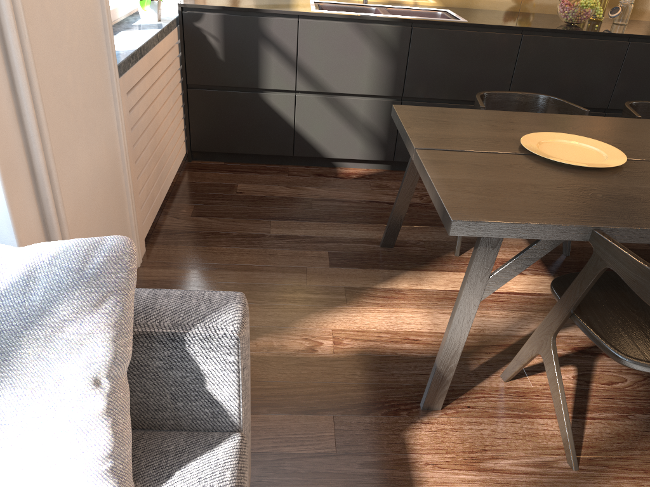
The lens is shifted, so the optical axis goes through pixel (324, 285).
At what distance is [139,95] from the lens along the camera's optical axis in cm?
235

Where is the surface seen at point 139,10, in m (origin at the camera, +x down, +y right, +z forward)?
(-1.40, -0.94, 2.86)

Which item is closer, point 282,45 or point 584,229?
point 584,229

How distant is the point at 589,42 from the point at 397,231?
1.70 m

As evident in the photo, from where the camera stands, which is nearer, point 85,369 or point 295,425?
point 85,369

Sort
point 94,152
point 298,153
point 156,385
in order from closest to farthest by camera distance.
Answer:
1. point 156,385
2. point 94,152
3. point 298,153

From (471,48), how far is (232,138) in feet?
4.85

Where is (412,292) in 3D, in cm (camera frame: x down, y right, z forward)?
(3, 38, 240)

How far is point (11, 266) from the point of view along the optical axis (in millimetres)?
916

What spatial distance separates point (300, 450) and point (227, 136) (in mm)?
2291

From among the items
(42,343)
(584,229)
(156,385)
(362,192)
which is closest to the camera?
(42,343)

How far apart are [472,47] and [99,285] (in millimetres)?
2897

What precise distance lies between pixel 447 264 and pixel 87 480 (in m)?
2.00

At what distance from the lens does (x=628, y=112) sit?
8.56 feet

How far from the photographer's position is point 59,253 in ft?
3.02

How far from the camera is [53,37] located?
151 centimetres

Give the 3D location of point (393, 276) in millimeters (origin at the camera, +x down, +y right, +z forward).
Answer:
(-42, 307, 2502)

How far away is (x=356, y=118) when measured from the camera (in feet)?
11.1

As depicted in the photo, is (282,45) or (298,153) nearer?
(282,45)

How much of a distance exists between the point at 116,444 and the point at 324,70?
2737 mm

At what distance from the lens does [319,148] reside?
3460mm

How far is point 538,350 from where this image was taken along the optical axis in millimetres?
1758

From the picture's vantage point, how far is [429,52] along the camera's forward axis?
3179 millimetres
